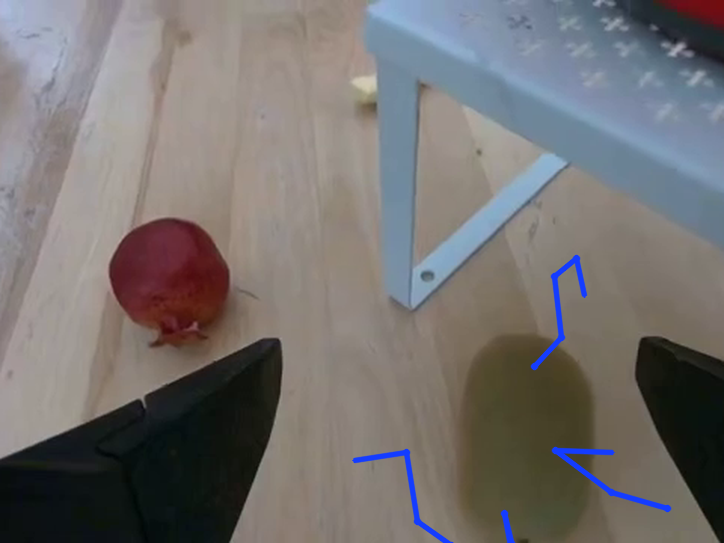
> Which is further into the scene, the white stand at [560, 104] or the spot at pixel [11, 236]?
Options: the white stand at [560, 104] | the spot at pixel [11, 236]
the spot at pixel [11, 236]
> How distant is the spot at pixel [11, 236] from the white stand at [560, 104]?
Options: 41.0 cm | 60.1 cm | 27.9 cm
27.9 cm
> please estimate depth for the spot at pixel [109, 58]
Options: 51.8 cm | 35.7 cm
35.7 cm
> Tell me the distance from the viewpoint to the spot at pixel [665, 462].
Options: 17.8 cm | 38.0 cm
17.8 cm
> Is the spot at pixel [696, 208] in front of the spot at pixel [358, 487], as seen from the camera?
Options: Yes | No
Yes
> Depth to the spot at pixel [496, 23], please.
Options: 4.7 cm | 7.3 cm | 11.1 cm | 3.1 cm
11.1 cm
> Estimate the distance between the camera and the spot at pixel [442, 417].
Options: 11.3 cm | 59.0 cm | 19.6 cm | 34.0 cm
19.6 cm
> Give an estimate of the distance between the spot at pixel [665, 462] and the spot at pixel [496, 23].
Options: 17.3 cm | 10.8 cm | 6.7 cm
17.3 cm
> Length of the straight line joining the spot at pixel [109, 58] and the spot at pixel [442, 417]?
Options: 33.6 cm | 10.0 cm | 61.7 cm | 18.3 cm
33.6 cm
